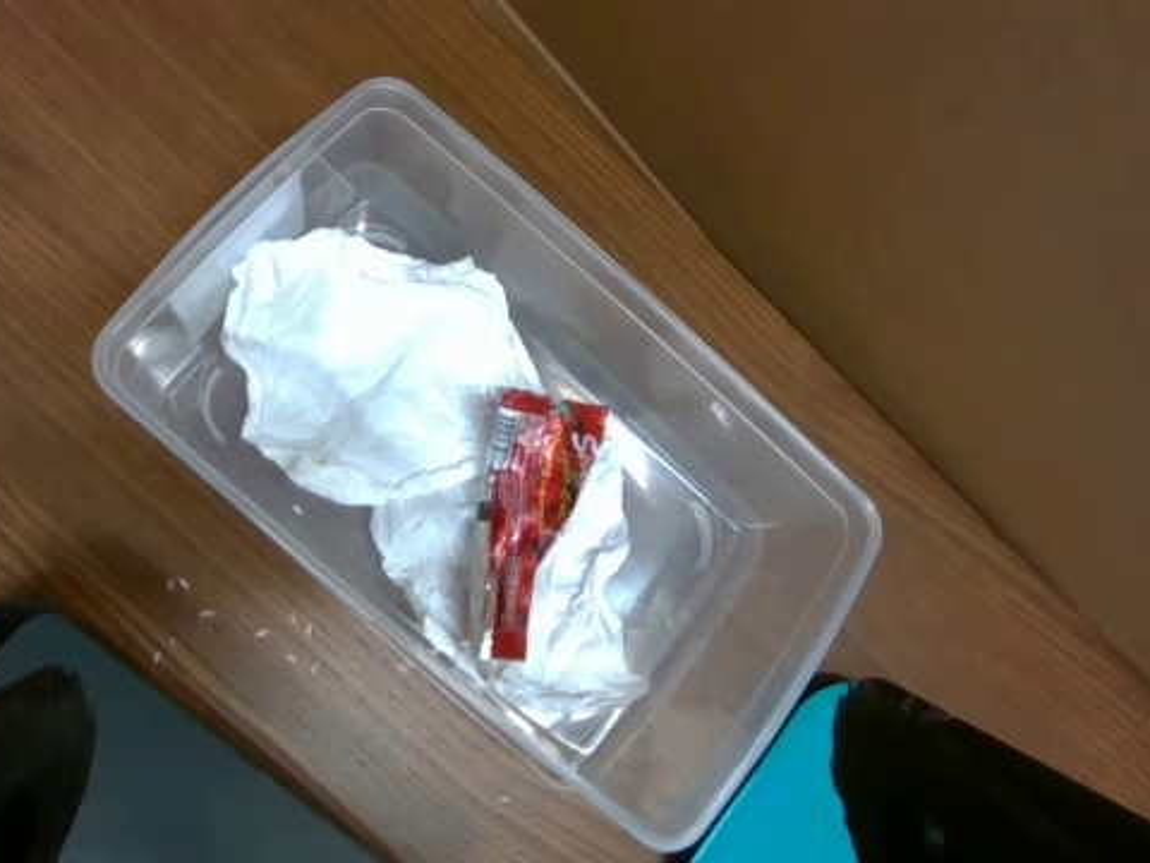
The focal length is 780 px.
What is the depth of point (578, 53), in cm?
46.9
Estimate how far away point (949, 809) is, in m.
0.074
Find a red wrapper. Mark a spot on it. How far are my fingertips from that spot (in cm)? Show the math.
Where the fingertips would meet: at (459, 709), depth ≈ 9.5 cm
Red wrapper: at (547, 432), depth ≈ 40.1 cm
Forward = object depth − fingertip depth = 40.1 − 9.5 = 30.6 cm
Right of the fingertips ≈ 4.2 cm
Down from the fingertips ≈ -3.4 cm
Straight-line distance = √(forward² + right² + down²) = √(30.6² + 4.2² + (-3.4)²) = 31.1 cm
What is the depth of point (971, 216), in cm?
36.3
